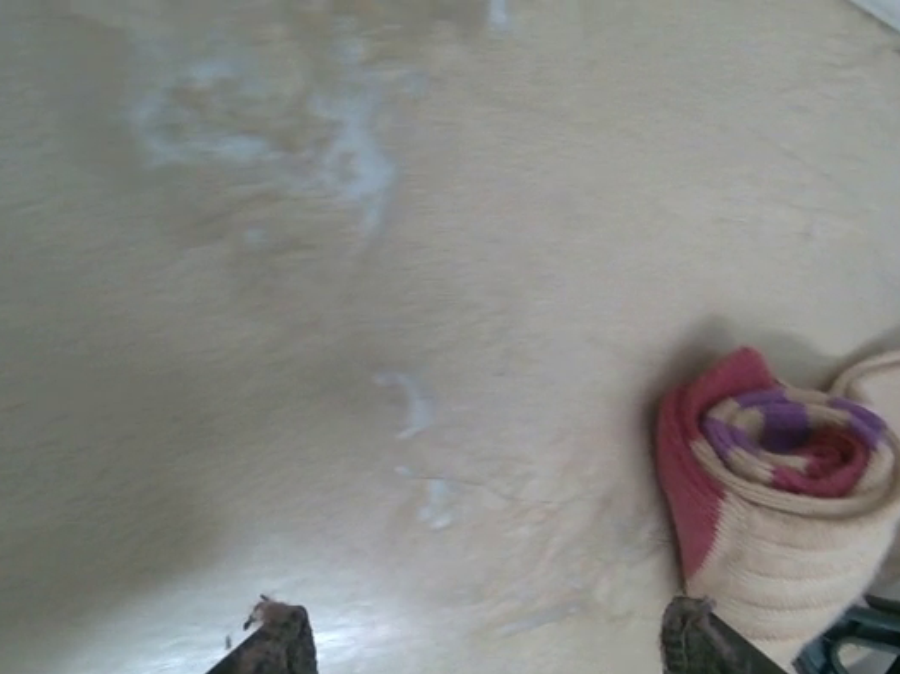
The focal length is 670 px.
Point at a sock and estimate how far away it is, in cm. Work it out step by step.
Pixel: (786, 483)
Edge pixels: (659, 410), (873, 574)
Apparent size = √((873 - 659)² + (574 - 410)²) = 270 px
Real size ≈ 6.9 cm
Depth = focal length · real size / apparent size = 670 · 6.9 / 270 = 17.1 cm
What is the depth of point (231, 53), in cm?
10.1
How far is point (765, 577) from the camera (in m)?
0.163
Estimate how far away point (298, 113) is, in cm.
10.8
